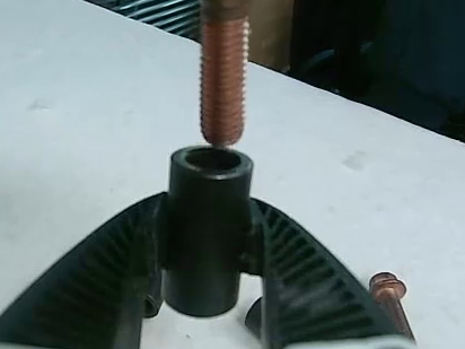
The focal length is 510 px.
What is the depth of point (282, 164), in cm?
37.0
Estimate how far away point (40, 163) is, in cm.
33.8
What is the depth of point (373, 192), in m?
0.353
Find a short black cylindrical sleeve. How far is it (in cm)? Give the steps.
Location: (208, 216)
Opposite edges: (166, 230), (246, 233)
Size in pixels = √((246 − 166)² + (233 − 230)²) = 80 px
Real size ≈ 1.9 cm
Depth = focal length × real size / size in pixels = 510 × 1.9 / 80 = 12.1 cm
